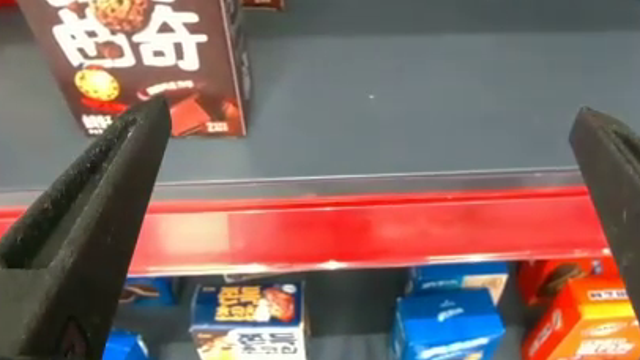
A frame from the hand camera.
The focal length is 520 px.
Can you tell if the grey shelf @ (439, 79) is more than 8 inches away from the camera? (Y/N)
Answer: Y
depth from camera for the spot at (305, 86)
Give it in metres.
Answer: 0.300 metres
